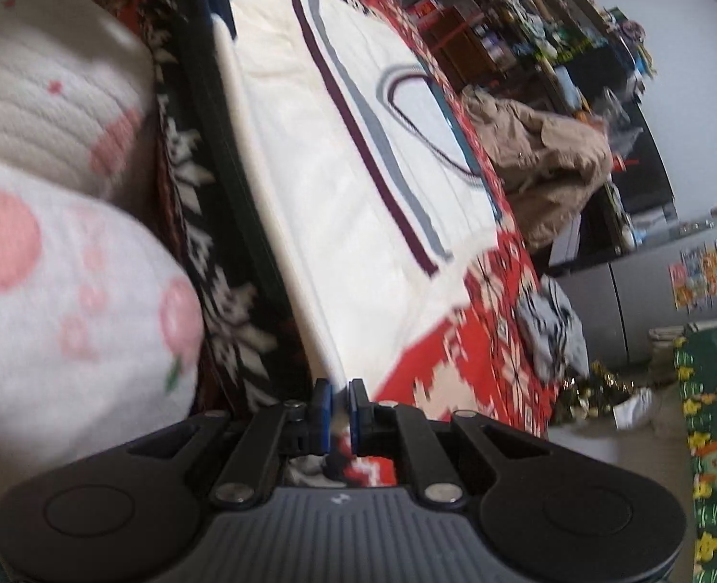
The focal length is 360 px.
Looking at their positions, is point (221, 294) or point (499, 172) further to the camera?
point (499, 172)

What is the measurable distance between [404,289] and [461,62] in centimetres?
195.2

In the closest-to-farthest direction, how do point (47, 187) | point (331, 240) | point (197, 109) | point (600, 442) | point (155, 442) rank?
point (155, 442)
point (47, 187)
point (197, 109)
point (331, 240)
point (600, 442)

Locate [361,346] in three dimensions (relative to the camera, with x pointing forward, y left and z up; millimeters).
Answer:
(199, -2, -31)

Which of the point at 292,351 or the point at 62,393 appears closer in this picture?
the point at 62,393

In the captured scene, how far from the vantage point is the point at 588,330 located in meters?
1.45

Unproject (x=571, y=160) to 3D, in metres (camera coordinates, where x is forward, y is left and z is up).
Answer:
(0.906, -0.664, 0.407)

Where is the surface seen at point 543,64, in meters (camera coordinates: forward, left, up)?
(1.279, -0.900, 1.088)

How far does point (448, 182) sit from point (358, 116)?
0.15 m

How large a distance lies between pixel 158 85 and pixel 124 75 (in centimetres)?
2.4

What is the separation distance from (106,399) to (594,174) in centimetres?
127.2

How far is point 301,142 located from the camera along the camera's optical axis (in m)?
0.21

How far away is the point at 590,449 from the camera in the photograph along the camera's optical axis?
105.4 centimetres

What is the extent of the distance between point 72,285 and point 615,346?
186.0cm

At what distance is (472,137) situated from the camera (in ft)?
1.85

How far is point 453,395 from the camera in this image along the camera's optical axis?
10.92 inches

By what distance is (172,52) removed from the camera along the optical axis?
0.514 feet

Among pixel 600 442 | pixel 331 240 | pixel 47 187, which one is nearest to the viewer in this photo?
pixel 47 187

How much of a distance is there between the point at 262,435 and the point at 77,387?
7.3cm

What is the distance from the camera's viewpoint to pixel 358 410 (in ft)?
0.36

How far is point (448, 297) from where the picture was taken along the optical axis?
299 mm

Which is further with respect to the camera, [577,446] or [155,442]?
[577,446]

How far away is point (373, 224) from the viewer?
24.5cm
